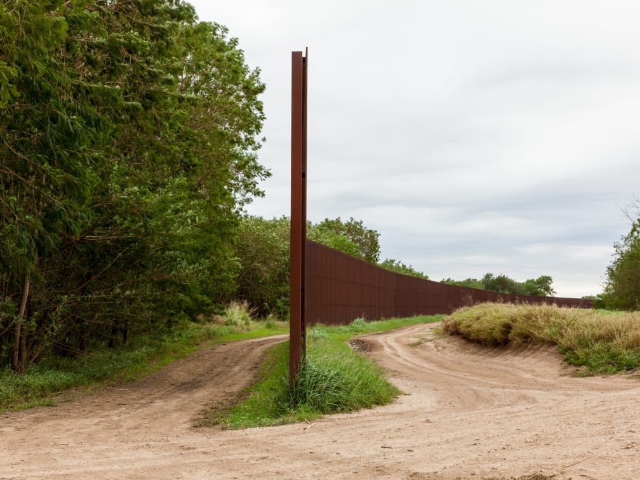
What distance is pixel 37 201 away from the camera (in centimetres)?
1026

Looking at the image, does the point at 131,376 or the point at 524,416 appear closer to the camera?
the point at 524,416

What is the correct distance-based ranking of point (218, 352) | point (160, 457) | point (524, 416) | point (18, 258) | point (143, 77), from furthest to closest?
point (218, 352) > point (143, 77) > point (18, 258) > point (524, 416) > point (160, 457)

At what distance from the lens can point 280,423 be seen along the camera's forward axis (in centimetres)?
816

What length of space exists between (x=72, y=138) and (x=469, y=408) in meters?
7.23

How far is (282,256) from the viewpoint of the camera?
37.6 metres

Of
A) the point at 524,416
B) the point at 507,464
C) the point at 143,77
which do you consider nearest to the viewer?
the point at 507,464

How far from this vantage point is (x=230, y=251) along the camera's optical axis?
24.2m

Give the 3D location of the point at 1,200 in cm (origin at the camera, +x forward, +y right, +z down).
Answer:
(952, -484, -60)

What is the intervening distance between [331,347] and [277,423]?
4546mm

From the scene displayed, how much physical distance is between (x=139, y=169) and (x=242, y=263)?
2160 cm

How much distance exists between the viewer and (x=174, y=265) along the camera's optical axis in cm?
1432

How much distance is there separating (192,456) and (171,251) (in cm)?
855

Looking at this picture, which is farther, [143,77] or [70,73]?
[143,77]

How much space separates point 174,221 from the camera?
1328 centimetres

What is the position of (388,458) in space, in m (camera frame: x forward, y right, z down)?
(5.77, 0.63, 1.99)

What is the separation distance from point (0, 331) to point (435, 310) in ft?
110

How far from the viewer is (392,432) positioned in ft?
23.3

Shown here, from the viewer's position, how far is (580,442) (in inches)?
233

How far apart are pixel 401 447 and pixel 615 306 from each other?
3684 centimetres

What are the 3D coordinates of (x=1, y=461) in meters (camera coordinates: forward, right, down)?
(6.25, -3.17, 2.21)

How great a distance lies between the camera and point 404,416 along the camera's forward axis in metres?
8.37

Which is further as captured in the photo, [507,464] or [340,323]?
[340,323]
